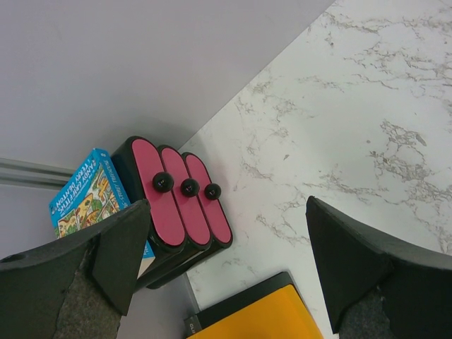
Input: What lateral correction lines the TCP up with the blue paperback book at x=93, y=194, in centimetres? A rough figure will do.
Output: Left 19cm.
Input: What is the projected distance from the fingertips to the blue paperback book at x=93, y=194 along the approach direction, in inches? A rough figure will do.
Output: 6in.
